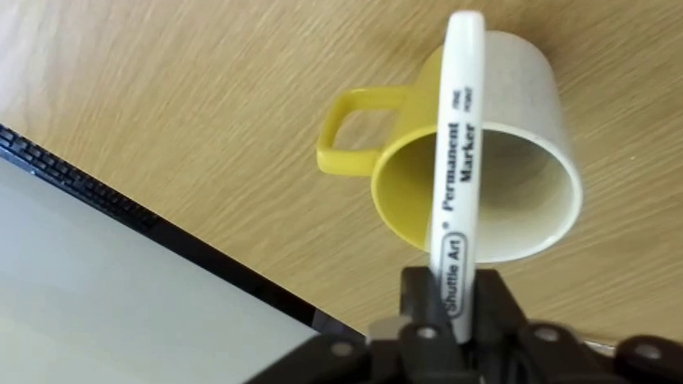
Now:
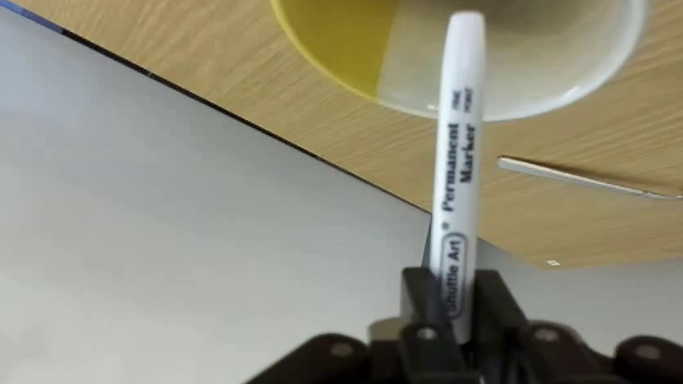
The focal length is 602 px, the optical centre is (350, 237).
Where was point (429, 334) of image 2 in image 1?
on the gripper
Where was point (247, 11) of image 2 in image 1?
[305, 203]
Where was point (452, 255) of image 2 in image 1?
moved
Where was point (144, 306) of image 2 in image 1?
out of view
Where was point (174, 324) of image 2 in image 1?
out of view
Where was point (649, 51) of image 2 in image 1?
[589, 233]
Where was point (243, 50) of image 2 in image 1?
[295, 231]
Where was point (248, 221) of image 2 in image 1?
out of view
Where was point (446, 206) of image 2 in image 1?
moved
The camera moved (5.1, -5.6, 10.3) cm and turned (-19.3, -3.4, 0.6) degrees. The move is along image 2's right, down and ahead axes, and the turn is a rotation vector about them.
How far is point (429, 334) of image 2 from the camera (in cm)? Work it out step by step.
Match in image 1: it moves with the camera, so can't triangulate
Estimated depth ≈ 12.7 cm
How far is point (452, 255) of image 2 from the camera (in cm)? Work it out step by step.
Match in image 1: it moved, so can't triangulate
Estimated depth ≈ 15.2 cm
